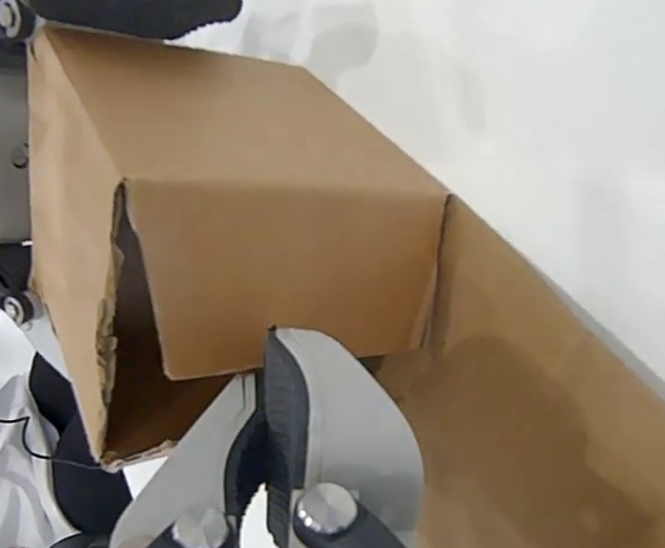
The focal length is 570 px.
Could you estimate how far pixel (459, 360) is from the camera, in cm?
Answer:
~13.8 cm
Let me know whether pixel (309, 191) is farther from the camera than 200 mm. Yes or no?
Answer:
no
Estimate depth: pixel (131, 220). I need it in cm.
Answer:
~10.7 cm
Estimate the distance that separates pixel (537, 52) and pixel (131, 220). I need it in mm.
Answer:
~89 mm
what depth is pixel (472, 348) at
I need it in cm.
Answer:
~13.5 cm
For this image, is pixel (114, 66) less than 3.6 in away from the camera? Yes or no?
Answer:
no
